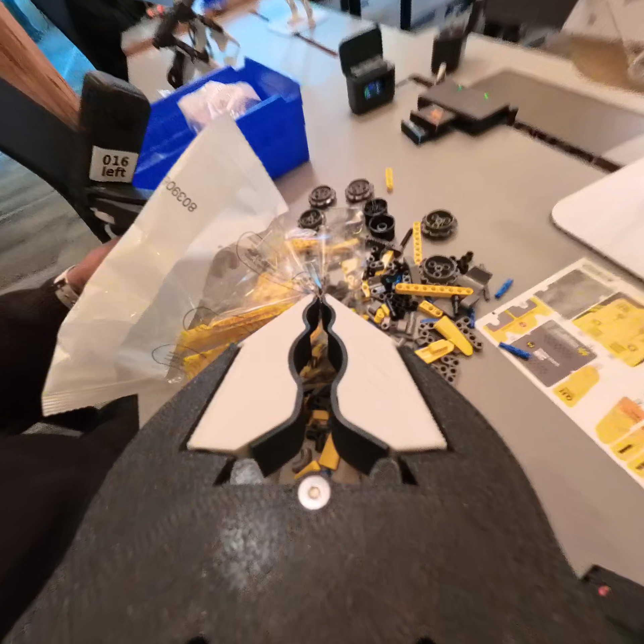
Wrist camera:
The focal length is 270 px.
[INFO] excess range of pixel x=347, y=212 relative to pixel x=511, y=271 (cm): 5.0
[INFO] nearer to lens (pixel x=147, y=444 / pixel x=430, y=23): pixel x=147, y=444
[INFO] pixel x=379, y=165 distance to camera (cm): 40.3
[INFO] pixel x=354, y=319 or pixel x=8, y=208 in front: pixel x=354, y=319
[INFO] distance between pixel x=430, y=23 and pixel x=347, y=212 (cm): 346.4
